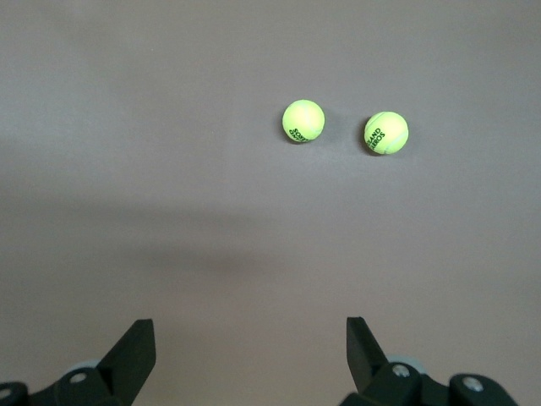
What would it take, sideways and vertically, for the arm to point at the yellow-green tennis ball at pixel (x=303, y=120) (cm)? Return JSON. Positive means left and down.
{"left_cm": -6.2, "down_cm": -14.9}
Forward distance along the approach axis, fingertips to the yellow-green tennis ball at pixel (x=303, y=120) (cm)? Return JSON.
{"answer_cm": 36.7}
